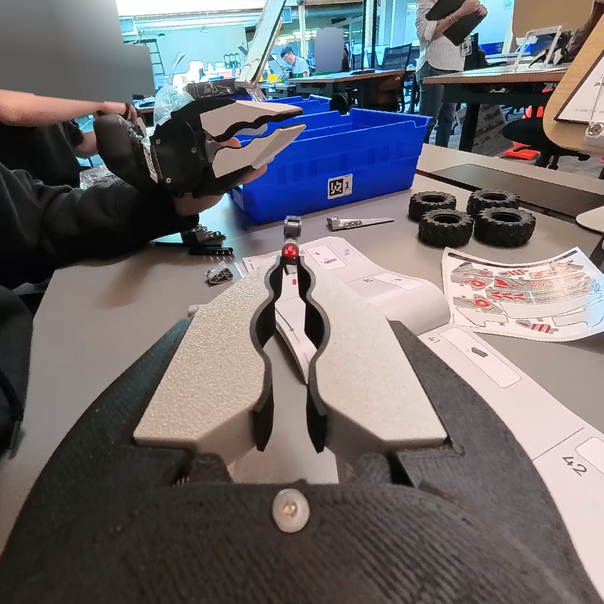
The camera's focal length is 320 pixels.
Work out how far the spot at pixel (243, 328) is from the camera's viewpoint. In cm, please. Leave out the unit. 9.1
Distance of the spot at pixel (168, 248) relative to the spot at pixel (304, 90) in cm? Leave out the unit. 384.9
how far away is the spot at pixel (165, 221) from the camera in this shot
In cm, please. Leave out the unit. 38.7
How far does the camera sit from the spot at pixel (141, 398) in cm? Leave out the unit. 7.1
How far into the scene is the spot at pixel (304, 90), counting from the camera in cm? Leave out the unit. 347.7
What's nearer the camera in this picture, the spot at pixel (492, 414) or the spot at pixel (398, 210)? spot at pixel (492, 414)
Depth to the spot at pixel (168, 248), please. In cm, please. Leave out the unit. 40.3
